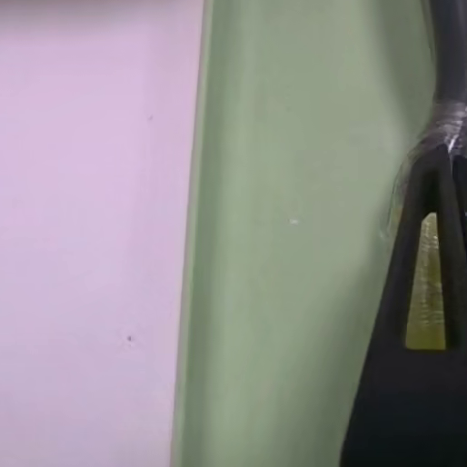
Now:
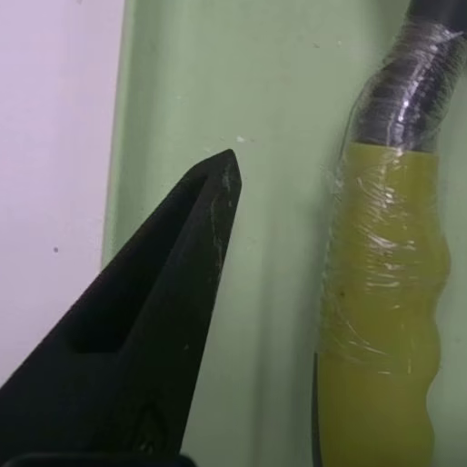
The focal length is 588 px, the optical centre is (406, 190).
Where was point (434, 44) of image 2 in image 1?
[459, 119]
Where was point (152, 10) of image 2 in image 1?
[214, 120]
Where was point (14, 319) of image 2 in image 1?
[90, 406]
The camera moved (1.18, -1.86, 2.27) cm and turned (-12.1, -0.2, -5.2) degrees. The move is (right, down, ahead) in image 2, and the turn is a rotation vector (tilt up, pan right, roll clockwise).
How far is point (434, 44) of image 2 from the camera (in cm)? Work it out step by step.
Match in image 1: (459, 119)
Lens distortion: small
Without the rotation = (459, 119) rotated by (12.1, 0.2, 5.2) degrees = (476, -7)
Disparity in y = -7 − 44 = -51 px
Pixels from centre = -7 − 190 = -197 px
Depth = (focal length × move down − pixels from centre × move ahead) ÷ disparity = (588 × (-1.86) − (-197) × 2.27) ÷ (-51) = (-1093.68 − (-447.19)) ÷ (-51) = -646.49 ÷ (-51) = 12.7 cm
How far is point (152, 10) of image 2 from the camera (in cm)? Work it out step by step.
Match in image 1: (214, 120)
Lens distortion: small
Without the rotation = (214, 120) rotated by (12.1, 0.2, 5.2) degrees = (220, -29)
Disparity in x = 220 − 152 = 68 px
Pixels from centre = 220 − 406 = -186 px
Depth = (focal length × move right − pixels from centre × move ahead) ÷ disparity = (588 × 1.18 − (-186) × 2.27) ÷ 68 = (693.84 − (-422.22)) ÷ 68 = 1116.06 ÷ 68 = 16.4 cm
